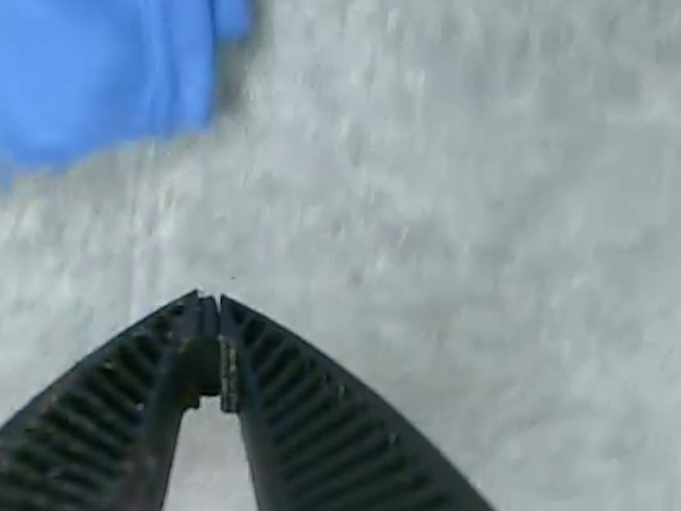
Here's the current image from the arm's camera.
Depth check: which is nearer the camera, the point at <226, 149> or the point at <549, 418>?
the point at <226, 149>
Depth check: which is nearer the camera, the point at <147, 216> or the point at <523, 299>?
the point at <147, 216>
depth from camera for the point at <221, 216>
about 23.2 centimeters
